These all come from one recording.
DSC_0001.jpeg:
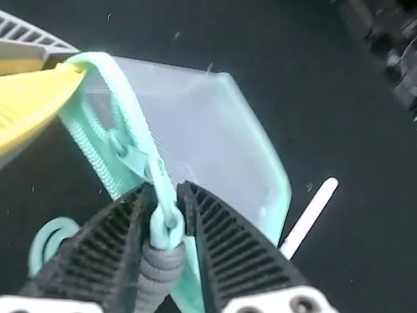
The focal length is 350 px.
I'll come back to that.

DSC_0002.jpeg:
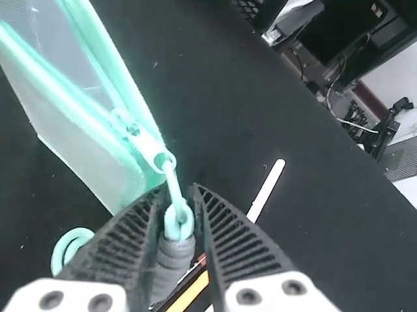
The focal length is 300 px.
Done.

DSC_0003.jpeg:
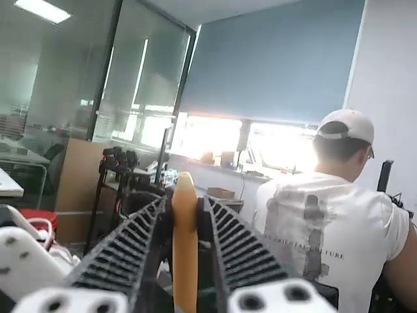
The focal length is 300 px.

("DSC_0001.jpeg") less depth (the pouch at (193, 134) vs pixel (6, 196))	pixel (6, 196)
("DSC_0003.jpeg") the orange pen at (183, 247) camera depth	12.6 centimetres
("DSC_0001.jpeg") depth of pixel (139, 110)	13.8 centimetres
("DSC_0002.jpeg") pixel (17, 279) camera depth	25.3 centimetres
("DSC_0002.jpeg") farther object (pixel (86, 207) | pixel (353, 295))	pixel (353, 295)
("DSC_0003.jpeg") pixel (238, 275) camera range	8.5 centimetres
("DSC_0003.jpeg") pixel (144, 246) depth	9.5 centimetres
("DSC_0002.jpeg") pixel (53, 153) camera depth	30.0 centimetres
